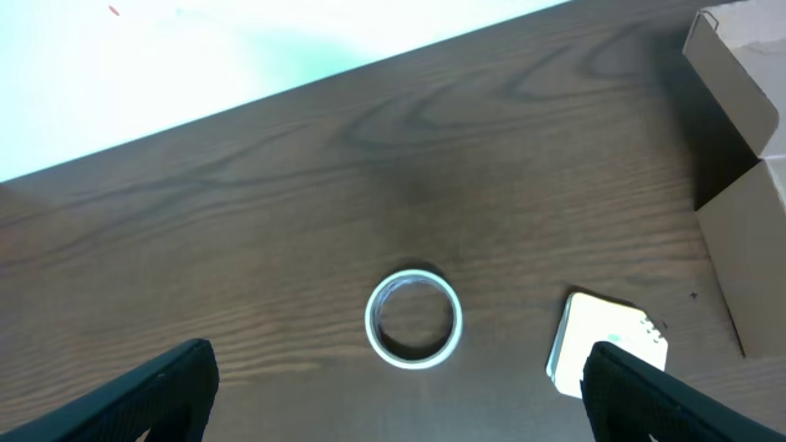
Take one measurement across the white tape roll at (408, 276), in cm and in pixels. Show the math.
True size ≈ 9.0 cm
Opposite edges: (365, 319), (462, 319)
Size in pixels = 462 - 365 = 97 px
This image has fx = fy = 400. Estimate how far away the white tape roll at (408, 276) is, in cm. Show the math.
Distance from the camera = focal length · true size / size in pixels = 400 · 9.0 / 97 = 37.1 cm
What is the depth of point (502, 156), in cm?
43.5
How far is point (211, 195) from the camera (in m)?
0.49
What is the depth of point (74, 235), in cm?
51.8
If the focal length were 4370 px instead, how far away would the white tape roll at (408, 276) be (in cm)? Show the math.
Distance from the camera = focal length · true size / size in pixels = 4370 · 9.0 / 97 = 405.5 cm
